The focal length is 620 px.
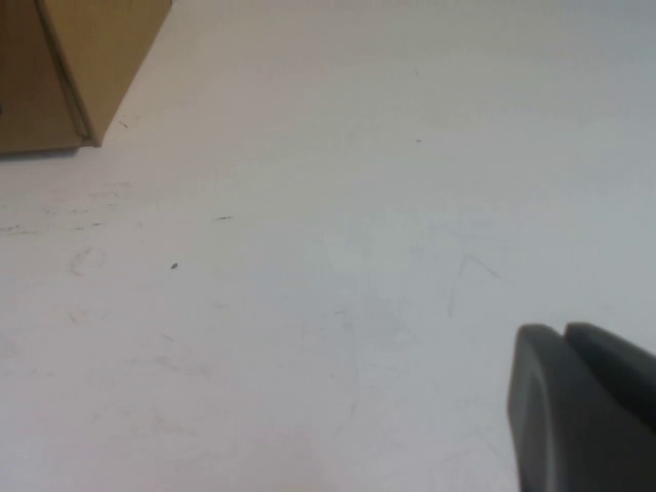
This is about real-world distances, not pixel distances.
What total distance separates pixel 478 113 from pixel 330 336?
0.224 meters

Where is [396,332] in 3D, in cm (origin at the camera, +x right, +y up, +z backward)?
(3.5, -3.7, -28.4)

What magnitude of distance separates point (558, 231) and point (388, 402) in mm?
142

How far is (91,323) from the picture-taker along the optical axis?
30.5 cm

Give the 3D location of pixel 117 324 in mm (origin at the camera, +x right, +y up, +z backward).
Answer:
(-99, -35, -304)

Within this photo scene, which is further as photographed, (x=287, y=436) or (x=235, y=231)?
(x=235, y=231)

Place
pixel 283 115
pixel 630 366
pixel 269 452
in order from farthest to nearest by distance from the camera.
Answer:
pixel 283 115 > pixel 269 452 > pixel 630 366

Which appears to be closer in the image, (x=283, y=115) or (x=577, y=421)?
(x=577, y=421)

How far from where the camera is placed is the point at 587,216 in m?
0.336

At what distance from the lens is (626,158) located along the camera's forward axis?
37.4 cm

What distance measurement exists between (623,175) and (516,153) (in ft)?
0.204

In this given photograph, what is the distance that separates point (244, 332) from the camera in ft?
0.957

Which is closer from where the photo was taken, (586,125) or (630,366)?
(630,366)

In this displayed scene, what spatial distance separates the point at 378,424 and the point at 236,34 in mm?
437

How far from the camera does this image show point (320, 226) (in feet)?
1.143

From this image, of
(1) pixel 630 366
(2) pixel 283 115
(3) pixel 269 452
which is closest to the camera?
(1) pixel 630 366

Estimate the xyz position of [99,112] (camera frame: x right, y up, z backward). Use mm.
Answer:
(-153, 98, -434)

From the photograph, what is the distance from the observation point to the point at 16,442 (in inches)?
10.10

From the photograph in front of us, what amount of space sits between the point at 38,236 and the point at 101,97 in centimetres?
12.5

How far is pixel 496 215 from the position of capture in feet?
1.125

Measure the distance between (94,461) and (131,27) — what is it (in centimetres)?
37.5

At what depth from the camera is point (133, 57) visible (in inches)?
19.95

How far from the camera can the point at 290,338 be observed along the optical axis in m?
0.287
